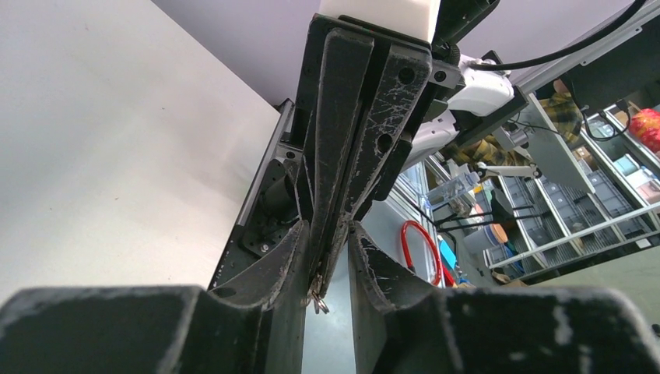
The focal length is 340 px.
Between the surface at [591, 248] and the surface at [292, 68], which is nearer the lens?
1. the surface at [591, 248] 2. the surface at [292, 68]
2. the surface at [292, 68]
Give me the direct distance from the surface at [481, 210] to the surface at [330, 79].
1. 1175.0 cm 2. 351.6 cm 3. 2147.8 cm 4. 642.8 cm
2. 351.6 cm
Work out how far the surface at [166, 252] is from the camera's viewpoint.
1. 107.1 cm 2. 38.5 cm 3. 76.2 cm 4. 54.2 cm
2. 38.5 cm
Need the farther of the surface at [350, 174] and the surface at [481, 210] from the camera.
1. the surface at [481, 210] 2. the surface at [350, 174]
1. the surface at [481, 210]
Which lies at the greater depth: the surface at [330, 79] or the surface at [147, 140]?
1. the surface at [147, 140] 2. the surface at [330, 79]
1. the surface at [147, 140]
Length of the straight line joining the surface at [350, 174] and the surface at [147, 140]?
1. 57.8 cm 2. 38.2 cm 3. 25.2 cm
2. 38.2 cm
